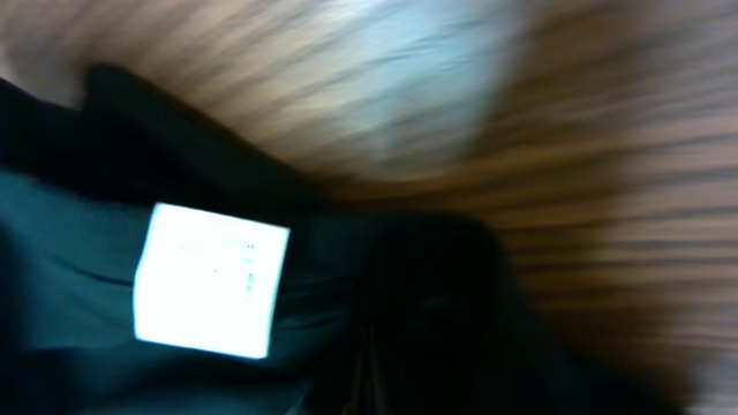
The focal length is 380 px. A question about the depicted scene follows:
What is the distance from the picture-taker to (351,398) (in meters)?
0.059

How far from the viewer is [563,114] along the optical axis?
0.283 ft

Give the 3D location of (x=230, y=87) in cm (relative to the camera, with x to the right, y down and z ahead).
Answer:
(-4.0, -3.5, 11.0)

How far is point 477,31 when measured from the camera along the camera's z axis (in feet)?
0.275

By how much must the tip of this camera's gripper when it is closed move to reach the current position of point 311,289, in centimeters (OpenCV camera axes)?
(-1.6, -0.9, 2.0)

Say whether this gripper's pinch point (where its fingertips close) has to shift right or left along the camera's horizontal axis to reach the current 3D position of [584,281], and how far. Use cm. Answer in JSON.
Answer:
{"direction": "right", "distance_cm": 6.1}

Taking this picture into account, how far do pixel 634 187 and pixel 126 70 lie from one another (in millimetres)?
150

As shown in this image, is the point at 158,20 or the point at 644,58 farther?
the point at 158,20

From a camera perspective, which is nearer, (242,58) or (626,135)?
(626,135)

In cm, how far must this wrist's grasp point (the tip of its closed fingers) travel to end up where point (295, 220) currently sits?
4.2

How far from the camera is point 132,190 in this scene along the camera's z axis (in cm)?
11.9

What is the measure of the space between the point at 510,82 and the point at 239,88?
0.244 ft

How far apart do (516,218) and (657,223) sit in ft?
0.106

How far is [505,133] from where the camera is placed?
0.092 m

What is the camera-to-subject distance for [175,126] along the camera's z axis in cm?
11.9

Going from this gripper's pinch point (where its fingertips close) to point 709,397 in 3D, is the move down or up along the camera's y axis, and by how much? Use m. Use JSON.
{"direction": "down", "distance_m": 0.020}

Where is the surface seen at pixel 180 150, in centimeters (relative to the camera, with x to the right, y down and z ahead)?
(-6.0, -1.8, 12.0)

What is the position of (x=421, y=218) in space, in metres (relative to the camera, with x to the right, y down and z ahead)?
(0.016, 0.004, 0.109)

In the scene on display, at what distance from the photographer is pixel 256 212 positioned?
0.385 ft

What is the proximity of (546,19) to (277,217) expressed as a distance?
0.285 ft

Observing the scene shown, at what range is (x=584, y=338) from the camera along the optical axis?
11.1 centimetres

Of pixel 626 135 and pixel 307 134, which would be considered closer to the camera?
pixel 626 135

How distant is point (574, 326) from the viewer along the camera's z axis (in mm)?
111

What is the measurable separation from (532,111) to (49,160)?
147mm

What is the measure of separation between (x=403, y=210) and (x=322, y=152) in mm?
29
